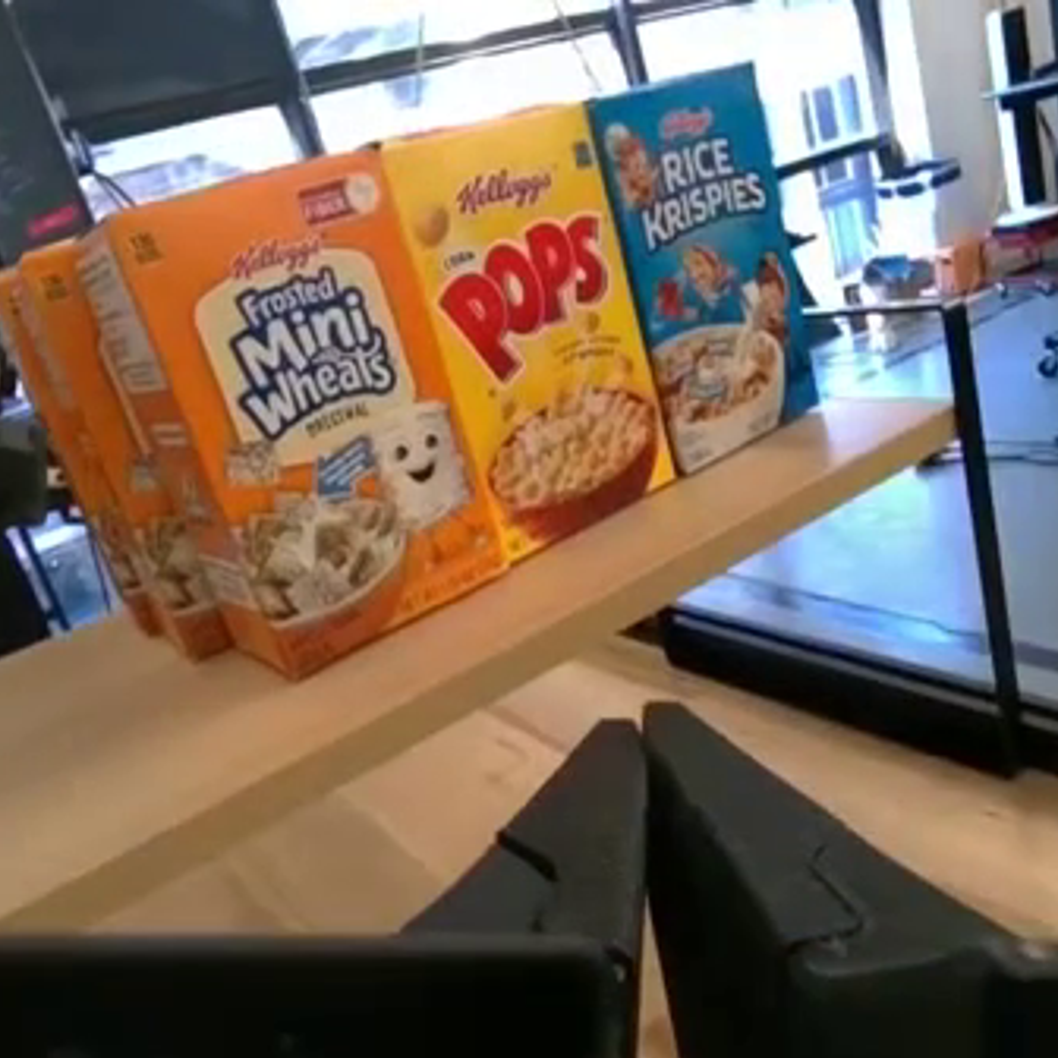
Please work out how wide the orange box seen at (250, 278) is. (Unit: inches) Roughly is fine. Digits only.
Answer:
3
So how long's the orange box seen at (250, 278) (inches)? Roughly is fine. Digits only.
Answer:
5
